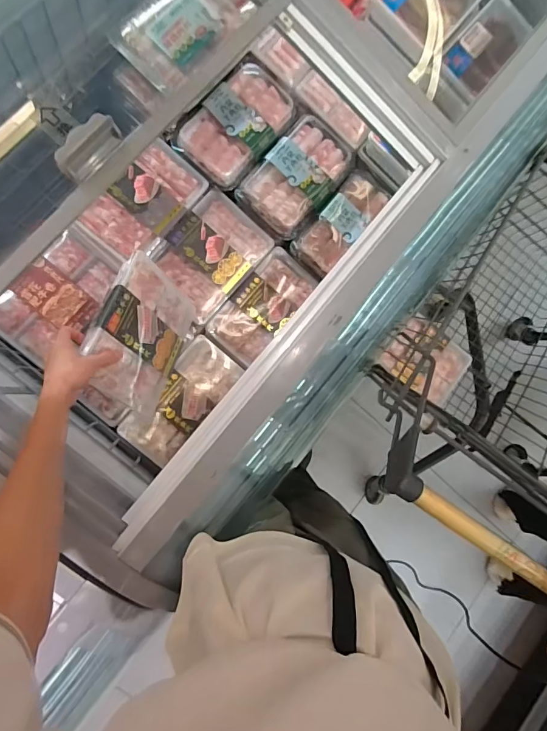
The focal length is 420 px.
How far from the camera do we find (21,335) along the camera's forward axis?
31.54 inches

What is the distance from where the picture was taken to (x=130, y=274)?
675 mm

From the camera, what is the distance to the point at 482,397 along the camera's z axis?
1.136 metres

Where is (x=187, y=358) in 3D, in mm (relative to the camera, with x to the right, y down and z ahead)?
(-160, -11, 763)

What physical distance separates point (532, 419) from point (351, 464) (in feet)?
1.987

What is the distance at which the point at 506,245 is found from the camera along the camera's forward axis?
1.122 m

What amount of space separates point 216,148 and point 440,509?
75.9 centimetres

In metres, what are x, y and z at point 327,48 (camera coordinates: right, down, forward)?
(0.076, -0.449, 0.620)

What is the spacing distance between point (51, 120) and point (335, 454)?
1.228 m

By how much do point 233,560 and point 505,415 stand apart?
2.836 ft

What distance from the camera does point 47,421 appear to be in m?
0.464

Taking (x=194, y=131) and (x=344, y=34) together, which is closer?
(x=344, y=34)

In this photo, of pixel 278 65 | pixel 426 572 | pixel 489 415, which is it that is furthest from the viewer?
pixel 426 572

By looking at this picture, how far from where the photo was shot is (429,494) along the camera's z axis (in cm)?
51.6

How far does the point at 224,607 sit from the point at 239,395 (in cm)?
24.3

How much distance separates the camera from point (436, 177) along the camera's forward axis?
0.620 meters

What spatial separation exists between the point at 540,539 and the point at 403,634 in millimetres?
1409

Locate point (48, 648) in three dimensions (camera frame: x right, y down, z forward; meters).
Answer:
(-0.256, 0.321, 0.448)

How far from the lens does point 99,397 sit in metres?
0.780

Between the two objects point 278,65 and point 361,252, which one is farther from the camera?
point 278,65

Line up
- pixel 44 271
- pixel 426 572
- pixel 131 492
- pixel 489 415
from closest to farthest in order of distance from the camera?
pixel 131 492, pixel 44 271, pixel 489 415, pixel 426 572

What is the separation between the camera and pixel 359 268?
1.916ft

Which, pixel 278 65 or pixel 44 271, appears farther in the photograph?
pixel 278 65
